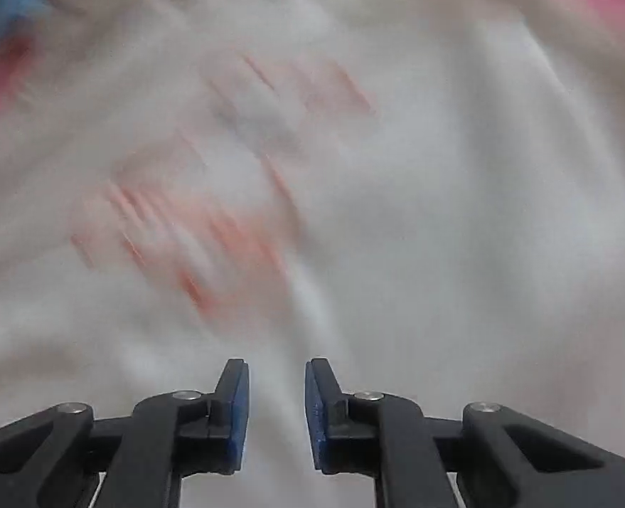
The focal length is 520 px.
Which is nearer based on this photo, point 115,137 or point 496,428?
point 496,428

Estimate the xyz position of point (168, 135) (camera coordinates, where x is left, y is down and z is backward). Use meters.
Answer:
(0.096, -0.079, -0.342)

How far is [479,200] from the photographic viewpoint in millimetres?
265

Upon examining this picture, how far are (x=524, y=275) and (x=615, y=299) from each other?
48mm

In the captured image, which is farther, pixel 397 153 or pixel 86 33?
pixel 86 33

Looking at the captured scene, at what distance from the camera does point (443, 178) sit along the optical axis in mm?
278

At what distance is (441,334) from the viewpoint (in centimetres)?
22.9

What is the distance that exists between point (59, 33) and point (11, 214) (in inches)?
8.33

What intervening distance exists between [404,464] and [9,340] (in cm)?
27.9

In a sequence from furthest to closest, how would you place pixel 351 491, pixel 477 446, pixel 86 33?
pixel 86 33 → pixel 351 491 → pixel 477 446

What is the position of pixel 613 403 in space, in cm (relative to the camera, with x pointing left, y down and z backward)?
(-13.2, 6.5, -19.8)

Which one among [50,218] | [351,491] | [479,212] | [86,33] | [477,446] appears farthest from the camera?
[86,33]

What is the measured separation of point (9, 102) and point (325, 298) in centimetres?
37.2

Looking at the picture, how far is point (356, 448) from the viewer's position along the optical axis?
0.284 feet

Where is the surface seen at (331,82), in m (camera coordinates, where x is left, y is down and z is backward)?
(-0.014, -0.113, -0.340)

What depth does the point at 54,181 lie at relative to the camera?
0.342 meters

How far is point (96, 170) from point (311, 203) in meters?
0.158

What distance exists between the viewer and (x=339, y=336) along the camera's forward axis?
23.7 cm

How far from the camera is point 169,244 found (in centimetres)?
28.8

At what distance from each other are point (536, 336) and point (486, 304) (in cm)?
2.8

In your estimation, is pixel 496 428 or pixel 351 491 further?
pixel 351 491

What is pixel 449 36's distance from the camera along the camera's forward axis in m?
0.343

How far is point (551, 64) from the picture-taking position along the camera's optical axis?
301mm
